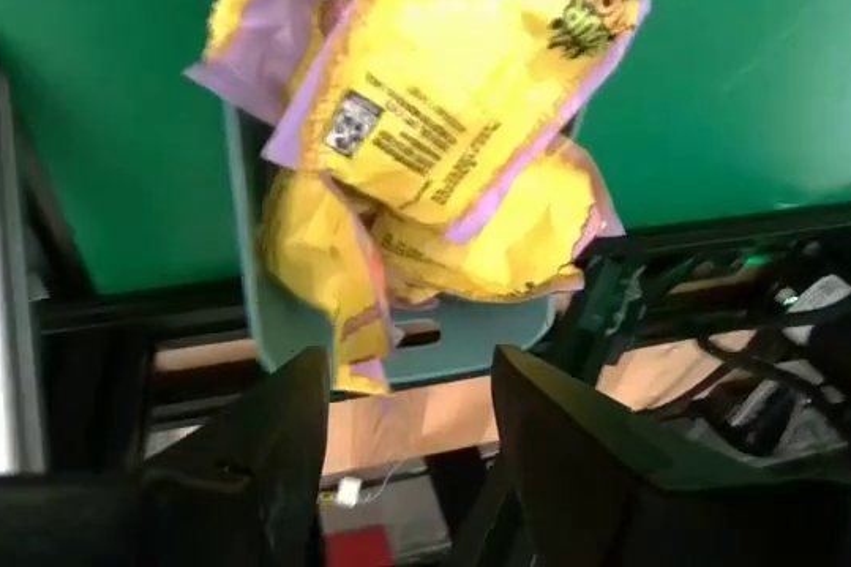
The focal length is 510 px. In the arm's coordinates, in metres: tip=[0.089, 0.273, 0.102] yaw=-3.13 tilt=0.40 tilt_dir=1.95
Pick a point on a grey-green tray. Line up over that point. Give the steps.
Grey-green tray: at (245, 206)
Going straight down, the gripper lands at: (375, 214)
Error right in the image ≈ -0.035 m
Error up in the image ≈ 0.016 m
Image right, in the arm's axes = (cos(yaw), sin(yaw)) = (cos(-3.13), sin(-3.13)) = (-1.000, -0.012)
Image up, in the arm's axes = (-sin(yaw), cos(yaw)) = (0.012, -1.000)
Move = error right × image right + error up × image up = -0.035 × (-1.000, -0.012) + 0.016 × (0.012, -1.000) = (0.035, -0.016) m
Target = tip + move = (0.089, 0.273) + (0.035, -0.016) = (0.124, 0.257) m
Distance to move = √(0.035² + (-0.016)²) = 0.038 m
Already lined up (within 0.02 m)? 0.038 ≥ 0.02, so no
